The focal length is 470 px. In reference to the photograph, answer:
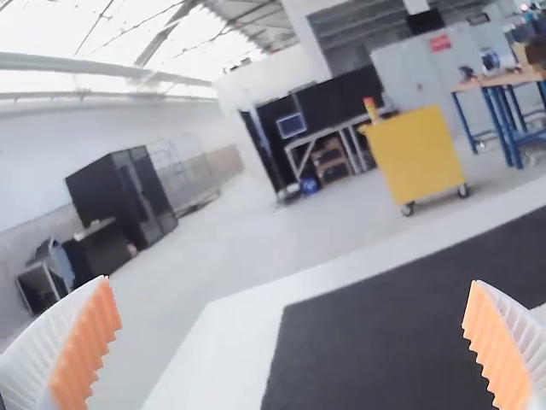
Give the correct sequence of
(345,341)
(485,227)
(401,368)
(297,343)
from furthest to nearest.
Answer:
(485,227) → (297,343) → (345,341) → (401,368)

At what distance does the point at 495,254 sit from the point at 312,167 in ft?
20.57

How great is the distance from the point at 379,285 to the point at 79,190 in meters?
5.14

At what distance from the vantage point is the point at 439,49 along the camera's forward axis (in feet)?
20.15

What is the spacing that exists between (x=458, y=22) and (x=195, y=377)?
6.58m

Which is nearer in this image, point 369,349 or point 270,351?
point 369,349

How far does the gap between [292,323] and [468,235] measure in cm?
40.0

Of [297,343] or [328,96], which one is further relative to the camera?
[328,96]

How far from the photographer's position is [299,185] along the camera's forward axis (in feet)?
23.28

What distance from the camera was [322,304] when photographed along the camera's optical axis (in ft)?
2.88

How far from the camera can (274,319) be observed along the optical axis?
904mm

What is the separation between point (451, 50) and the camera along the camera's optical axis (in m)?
6.09

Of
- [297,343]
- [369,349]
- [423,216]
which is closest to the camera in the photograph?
[369,349]

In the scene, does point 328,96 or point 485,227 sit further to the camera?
point 328,96

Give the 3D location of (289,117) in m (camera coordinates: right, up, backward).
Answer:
(-0.068, 1.398, -6.776)

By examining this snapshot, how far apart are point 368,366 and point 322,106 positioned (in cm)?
631.2

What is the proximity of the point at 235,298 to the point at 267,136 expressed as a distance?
6.00m

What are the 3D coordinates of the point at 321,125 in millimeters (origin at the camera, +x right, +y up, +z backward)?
(389, 1264, -6734)

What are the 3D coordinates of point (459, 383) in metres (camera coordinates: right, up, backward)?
(0.185, -0.191, -0.467)

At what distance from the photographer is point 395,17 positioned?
637.9 centimetres

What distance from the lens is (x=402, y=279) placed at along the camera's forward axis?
83.6 centimetres

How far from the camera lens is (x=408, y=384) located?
51.2 cm

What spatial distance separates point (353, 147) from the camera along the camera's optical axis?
22.177 ft
